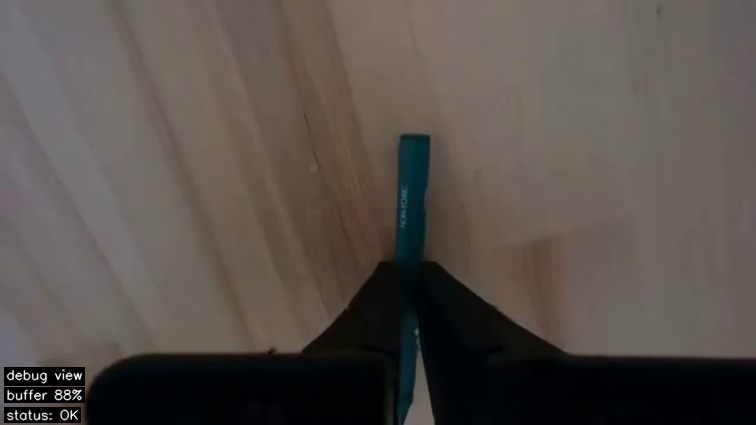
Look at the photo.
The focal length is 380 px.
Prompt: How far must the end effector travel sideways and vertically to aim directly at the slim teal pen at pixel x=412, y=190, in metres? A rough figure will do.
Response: I'd say 0.00 metres left and 0.03 metres up.

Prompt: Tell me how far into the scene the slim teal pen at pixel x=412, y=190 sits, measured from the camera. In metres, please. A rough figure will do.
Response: 0.10 metres.

